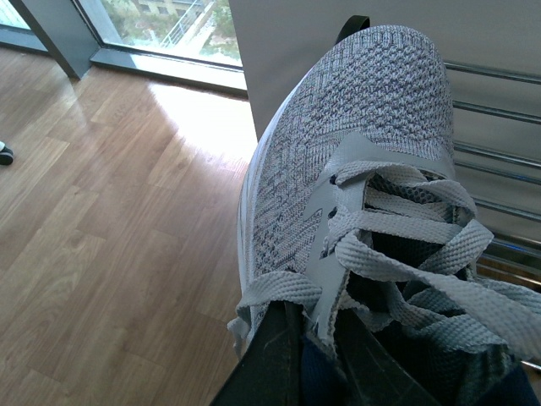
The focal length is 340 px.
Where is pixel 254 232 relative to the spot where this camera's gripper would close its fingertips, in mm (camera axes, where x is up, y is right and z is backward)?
(13, -15, -19)

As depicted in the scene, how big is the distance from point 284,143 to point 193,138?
98.8 cm

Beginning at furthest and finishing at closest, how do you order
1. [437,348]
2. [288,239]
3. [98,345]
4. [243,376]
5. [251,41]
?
[98,345], [251,41], [288,239], [437,348], [243,376]

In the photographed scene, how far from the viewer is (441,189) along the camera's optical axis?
0.098m

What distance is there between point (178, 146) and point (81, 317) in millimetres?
546

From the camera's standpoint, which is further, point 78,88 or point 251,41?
point 78,88

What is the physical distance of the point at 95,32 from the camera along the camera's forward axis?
1.308m

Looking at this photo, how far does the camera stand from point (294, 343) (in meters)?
0.068

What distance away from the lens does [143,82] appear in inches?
49.68

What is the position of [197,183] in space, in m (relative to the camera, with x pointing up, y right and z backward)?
(0.068, -0.208, -0.963)

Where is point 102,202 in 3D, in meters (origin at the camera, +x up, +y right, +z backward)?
(0.015, -0.480, -0.962)

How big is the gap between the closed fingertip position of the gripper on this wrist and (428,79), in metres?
0.098

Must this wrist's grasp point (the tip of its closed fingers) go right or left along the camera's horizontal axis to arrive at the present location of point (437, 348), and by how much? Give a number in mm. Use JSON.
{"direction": "right", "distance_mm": 35}

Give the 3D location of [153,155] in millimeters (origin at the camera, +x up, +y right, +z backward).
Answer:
(163, -362, -1044)

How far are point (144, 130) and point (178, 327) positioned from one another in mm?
671

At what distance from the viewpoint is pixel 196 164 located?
1006 mm

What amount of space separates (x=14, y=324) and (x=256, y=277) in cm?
95.0

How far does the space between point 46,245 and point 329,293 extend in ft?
3.391

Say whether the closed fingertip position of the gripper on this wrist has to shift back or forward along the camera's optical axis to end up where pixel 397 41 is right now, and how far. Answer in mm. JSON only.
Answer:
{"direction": "forward", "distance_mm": 37}

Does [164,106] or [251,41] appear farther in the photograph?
[164,106]

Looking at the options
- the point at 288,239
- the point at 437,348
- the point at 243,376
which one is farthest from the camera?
the point at 288,239

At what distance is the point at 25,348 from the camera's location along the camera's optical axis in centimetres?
76.3

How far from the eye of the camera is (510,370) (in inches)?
3.06

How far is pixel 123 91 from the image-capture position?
4.070 feet

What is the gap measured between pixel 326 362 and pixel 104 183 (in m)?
1.064

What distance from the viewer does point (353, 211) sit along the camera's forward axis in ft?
0.295

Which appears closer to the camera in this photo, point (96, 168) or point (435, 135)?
point (435, 135)
